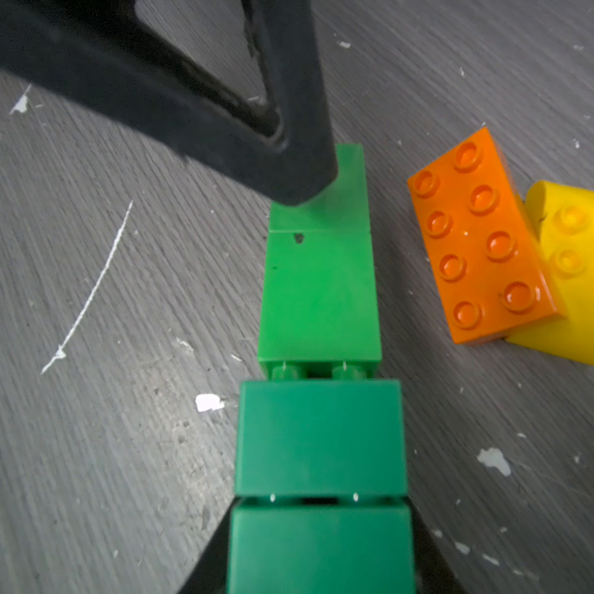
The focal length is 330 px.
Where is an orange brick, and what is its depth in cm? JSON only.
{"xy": [491, 275], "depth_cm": 10.6}
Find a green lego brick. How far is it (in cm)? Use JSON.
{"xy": [320, 444], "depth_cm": 6.3}
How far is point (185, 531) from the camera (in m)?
0.117
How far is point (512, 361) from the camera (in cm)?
12.3
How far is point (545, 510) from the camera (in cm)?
10.9
